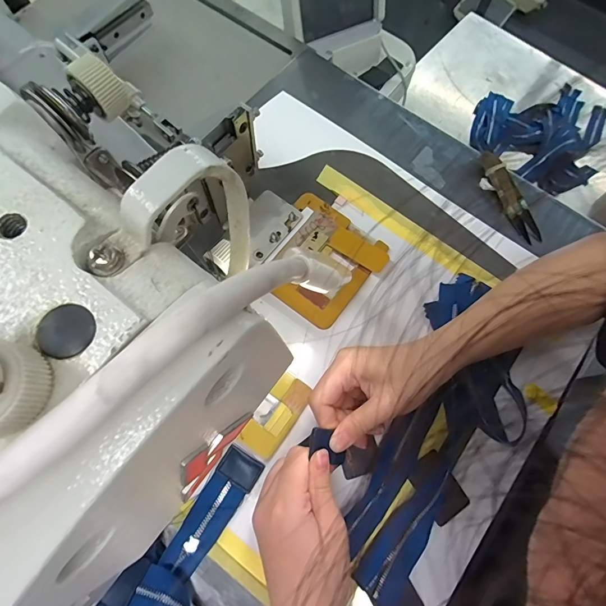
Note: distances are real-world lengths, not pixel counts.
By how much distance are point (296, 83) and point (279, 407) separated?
1.237 ft

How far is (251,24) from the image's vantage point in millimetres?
489

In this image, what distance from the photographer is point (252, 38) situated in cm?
47.7

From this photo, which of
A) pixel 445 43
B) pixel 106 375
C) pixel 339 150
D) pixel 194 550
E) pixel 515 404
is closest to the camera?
pixel 106 375

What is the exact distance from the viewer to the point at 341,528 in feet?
0.827

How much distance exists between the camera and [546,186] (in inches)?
29.27

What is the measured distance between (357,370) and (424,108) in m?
0.755

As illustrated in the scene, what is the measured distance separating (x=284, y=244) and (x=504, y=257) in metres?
0.233

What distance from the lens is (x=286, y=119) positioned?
43.8 cm

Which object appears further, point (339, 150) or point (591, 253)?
point (339, 150)

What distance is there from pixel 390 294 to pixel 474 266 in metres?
0.096

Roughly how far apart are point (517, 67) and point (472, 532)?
0.963 metres

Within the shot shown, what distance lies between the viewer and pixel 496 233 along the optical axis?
1.290ft

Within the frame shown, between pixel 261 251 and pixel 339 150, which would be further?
pixel 339 150

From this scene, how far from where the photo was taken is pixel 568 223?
393mm

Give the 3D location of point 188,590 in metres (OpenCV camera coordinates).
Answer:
(-0.088, 0.222, 0.281)

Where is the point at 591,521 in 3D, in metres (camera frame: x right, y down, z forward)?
(0.182, 0.138, 0.230)

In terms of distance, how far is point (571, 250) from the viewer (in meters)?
0.333

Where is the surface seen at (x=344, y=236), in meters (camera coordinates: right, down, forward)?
(0.042, -0.068, 0.372)

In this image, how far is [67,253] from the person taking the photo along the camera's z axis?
0.090m

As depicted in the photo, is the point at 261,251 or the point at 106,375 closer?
the point at 106,375

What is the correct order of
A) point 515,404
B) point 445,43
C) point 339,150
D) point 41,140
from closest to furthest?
point 41,140
point 515,404
point 339,150
point 445,43

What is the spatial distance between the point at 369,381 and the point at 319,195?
8.60 inches
